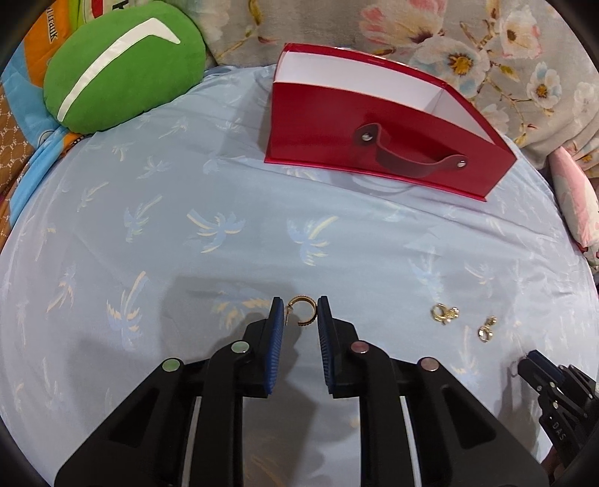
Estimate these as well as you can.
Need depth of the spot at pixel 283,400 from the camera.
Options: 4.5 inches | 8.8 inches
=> 4.5 inches
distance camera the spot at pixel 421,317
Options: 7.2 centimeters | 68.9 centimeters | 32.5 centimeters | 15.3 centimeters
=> 15.3 centimeters
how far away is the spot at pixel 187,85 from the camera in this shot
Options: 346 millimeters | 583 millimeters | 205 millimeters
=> 346 millimeters
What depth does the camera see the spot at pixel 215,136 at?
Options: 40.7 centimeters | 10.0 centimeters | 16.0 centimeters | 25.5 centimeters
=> 25.5 centimeters
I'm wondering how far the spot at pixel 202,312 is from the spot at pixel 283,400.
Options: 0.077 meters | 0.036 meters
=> 0.077 meters
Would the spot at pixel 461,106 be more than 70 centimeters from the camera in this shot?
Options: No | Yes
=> No
